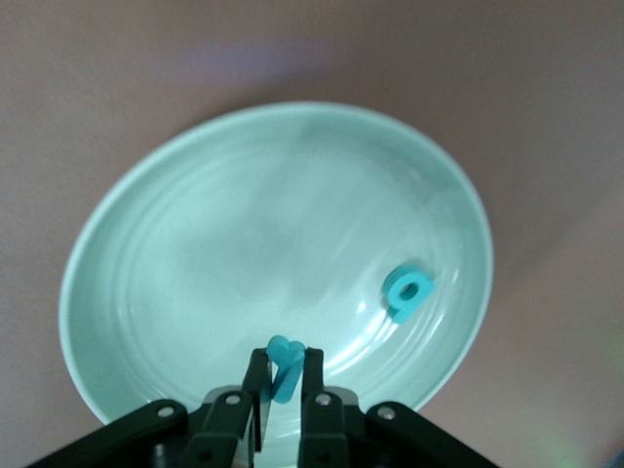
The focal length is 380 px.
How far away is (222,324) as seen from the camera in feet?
0.61

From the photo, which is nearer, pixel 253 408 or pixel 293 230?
pixel 253 408

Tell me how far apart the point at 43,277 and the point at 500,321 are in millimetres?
256

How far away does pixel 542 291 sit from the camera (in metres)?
0.24

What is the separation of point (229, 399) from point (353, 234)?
9.7 cm

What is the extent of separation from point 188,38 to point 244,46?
20 mm

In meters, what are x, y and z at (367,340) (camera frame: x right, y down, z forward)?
(0.030, 0.060, 0.215)

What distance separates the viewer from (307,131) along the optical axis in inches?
5.96

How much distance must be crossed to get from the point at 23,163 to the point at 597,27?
255mm

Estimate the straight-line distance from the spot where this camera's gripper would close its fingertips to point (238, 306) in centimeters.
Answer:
4.2

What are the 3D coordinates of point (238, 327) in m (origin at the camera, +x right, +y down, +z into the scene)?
(-0.038, 0.046, 0.190)

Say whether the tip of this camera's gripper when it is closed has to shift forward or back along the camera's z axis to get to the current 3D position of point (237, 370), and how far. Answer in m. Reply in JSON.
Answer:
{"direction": "forward", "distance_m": 0.037}

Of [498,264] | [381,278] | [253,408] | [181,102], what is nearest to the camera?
[253,408]

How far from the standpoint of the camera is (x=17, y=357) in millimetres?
175

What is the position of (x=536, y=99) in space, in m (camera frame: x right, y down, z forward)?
(0.109, -0.067, 0.183)

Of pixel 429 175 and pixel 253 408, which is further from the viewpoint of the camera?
pixel 429 175

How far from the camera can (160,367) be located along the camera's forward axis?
0.605 feet

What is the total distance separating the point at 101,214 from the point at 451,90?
0.15 metres

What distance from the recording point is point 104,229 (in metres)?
0.14

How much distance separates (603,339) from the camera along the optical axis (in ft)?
0.92

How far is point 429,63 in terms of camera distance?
0.16 metres

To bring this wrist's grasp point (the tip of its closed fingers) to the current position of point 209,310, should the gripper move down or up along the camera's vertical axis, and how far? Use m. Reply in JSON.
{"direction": "up", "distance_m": 0.024}

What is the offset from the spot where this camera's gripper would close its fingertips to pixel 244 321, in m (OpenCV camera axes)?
(-0.024, -0.017, 0.026)

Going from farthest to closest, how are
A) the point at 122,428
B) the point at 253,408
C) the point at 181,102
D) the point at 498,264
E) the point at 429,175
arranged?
the point at 498,264 > the point at 429,175 > the point at 181,102 > the point at 253,408 > the point at 122,428

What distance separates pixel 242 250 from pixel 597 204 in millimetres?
208

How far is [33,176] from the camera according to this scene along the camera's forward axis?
0.477 ft
